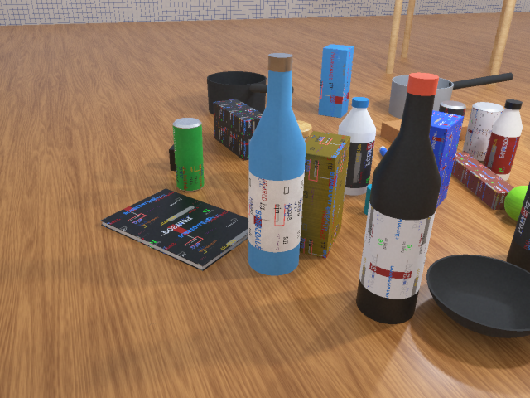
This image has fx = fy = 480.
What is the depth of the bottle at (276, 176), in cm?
65.5
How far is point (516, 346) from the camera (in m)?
0.57
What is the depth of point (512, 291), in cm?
64.2
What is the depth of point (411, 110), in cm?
50.4
